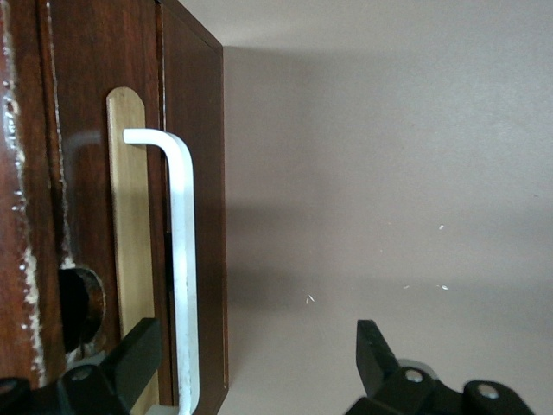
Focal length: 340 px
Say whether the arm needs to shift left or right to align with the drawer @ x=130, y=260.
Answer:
left
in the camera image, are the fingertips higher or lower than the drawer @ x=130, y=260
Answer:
Lower.
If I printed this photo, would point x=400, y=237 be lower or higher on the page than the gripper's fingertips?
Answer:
Higher.
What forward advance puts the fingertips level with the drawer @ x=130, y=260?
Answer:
1.3 centimeters forward.
